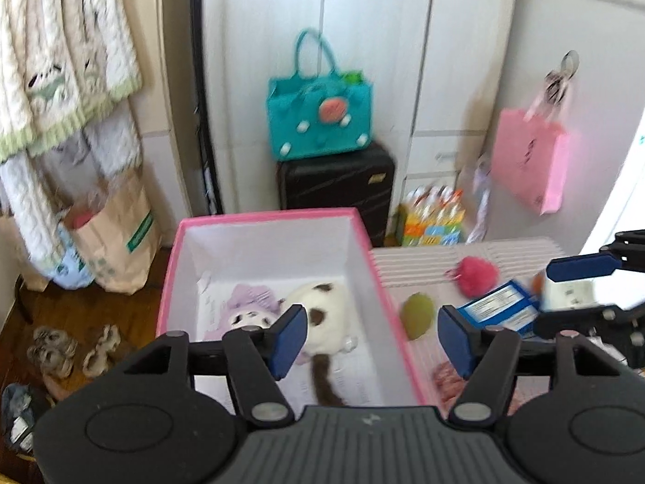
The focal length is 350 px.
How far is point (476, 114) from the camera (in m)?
1.274
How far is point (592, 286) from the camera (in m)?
0.432
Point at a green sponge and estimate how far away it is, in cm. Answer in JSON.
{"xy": [417, 313], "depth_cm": 39.6}
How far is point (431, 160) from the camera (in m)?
1.361
